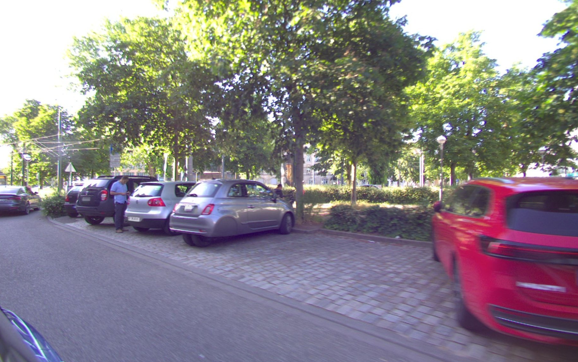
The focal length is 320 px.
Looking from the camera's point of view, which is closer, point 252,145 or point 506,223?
point 506,223

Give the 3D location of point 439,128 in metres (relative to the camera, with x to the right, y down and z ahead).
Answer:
(12.10, -4.09, 25.74)

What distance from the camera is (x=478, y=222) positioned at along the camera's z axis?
9.69 ft

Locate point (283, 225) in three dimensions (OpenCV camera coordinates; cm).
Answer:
(-16, 116, 843)

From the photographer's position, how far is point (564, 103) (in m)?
11.2

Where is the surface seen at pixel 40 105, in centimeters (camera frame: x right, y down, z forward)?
(-4097, -1209, 5165)

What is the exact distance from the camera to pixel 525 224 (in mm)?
2313

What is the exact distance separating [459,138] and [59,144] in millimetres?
46345

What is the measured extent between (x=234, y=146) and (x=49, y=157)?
48.1m

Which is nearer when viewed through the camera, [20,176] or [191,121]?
[191,121]

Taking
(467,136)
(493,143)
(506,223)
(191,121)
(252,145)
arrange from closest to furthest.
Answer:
(506,223) → (191,121) → (493,143) → (467,136) → (252,145)

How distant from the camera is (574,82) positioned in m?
10.3

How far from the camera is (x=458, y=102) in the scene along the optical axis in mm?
25185

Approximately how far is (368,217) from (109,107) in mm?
10463

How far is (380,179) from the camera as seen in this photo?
143ft

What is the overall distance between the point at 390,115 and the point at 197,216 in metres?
5.51

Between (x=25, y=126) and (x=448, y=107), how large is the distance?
177 ft

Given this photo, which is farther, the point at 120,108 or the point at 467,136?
the point at 467,136

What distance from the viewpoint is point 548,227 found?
2.30m

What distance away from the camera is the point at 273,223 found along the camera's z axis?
26.6 ft

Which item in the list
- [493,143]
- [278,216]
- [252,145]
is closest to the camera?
[278,216]

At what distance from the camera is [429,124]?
25495mm

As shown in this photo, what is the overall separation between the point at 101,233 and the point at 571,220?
10.3 meters
